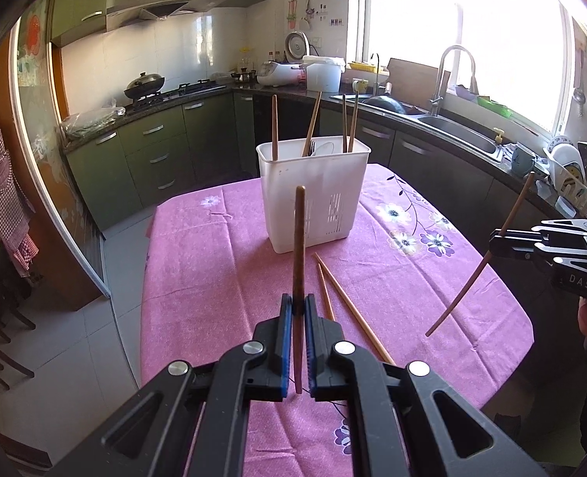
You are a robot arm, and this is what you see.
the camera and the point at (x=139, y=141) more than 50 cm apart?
yes
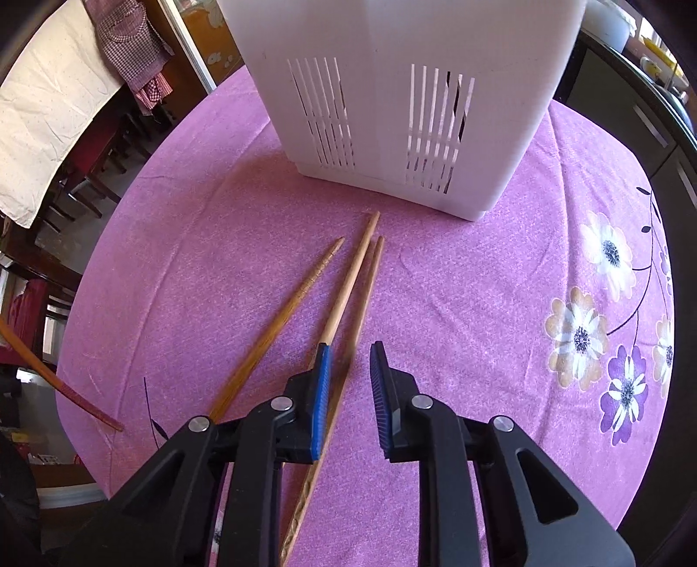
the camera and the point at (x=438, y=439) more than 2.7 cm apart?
yes
